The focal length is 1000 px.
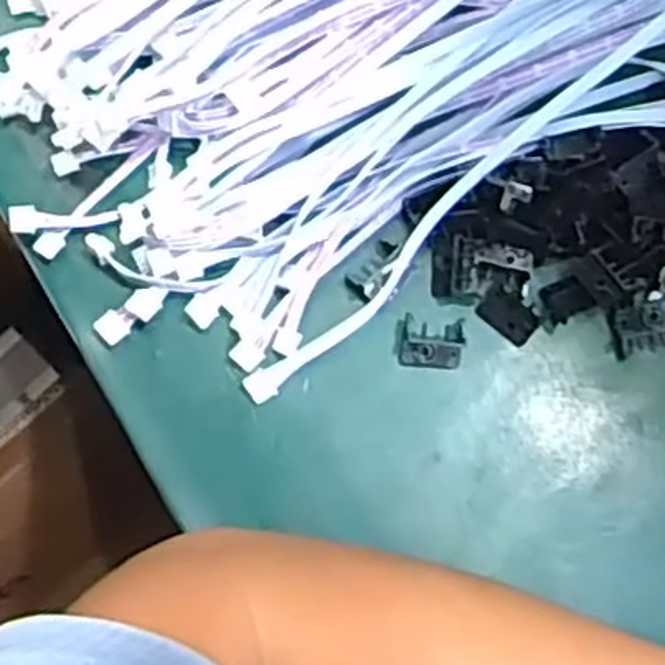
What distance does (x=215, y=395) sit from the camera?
39.8cm

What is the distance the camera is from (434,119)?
410 millimetres

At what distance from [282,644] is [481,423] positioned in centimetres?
13.3

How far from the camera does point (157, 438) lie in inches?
15.58

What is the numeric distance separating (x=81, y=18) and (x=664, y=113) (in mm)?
245

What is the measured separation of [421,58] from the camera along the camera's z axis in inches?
16.14

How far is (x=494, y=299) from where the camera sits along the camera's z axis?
1.342ft

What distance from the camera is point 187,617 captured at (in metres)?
0.30

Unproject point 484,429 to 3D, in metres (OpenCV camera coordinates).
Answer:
(0.061, 0.039, 0.403)

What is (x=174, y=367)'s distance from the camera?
0.40 meters

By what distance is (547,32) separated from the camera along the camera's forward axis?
0.42 meters

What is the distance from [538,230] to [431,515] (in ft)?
0.40

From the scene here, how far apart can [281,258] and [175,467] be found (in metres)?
0.09

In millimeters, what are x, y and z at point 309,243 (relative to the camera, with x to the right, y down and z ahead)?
(-9, -36, 402)

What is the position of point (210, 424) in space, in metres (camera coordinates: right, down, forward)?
(-0.048, 0.037, 0.396)

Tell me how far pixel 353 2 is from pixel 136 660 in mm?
271

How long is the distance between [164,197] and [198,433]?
0.10 meters

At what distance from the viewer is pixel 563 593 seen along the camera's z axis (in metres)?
0.39
